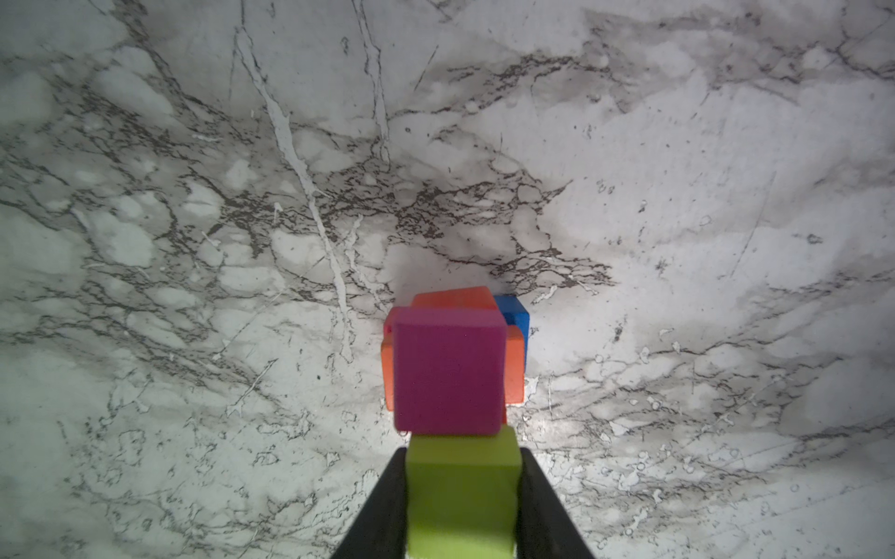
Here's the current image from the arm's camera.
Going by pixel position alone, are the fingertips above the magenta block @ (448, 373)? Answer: No
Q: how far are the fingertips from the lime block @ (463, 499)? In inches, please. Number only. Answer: 0.6
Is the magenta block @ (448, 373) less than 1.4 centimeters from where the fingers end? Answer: No
